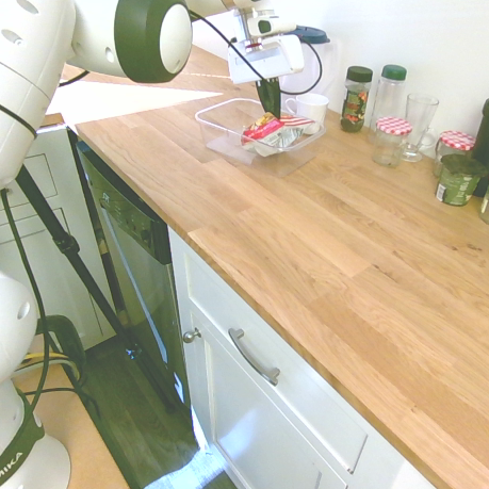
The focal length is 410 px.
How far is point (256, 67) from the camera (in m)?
0.87
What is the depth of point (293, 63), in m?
0.81
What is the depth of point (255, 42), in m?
0.84
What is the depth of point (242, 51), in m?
0.88
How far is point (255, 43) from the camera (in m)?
0.84
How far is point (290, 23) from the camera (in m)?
0.80
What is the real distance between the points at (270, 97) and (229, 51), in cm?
14.2
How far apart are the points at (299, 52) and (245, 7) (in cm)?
13.2
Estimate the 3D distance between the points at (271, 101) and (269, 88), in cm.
2.6
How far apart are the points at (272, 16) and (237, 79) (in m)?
0.16
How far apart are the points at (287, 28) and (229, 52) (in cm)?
17.1
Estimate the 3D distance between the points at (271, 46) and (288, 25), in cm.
5.2
